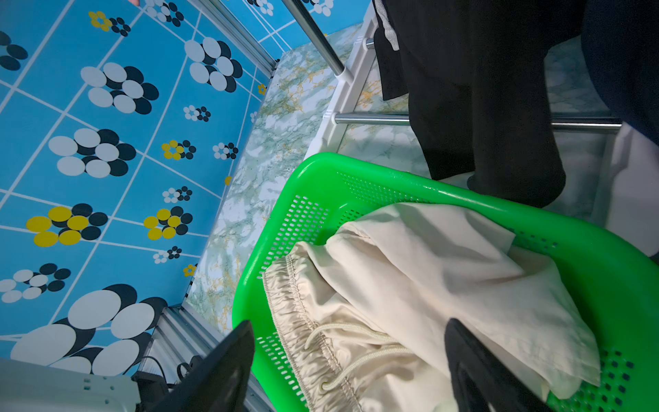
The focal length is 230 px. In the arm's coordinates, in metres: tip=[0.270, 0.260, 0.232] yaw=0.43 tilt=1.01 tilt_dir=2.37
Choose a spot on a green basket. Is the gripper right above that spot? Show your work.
Green basket: pixel (337, 187)
Where the gripper would land: (417, 327)
Offset right in the picture ≈ -0.112 m
Offset up in the picture ≈ 0.178 m
Picture right, in the arm's axes = (cos(yaw), sin(yaw)) = (cos(0.43), sin(0.43)) = (0.909, 0.417)
Picture up, in the arm's axes = (-sin(yaw), cos(yaw)) = (-0.417, 0.909)
Move = offset right × picture right + offset up × picture up = -0.112 × (0.909, 0.417) + 0.178 × (-0.417, 0.909) = (-0.176, 0.115) m
New position = tip + move = (0.270, 0.260) + (-0.176, 0.115) = (0.094, 0.375) m
Length of the move = √((-0.176)² + 0.115²) = 0.210 m
Lined up (within 0.02 m)? 0.210 ≥ 0.02, so no
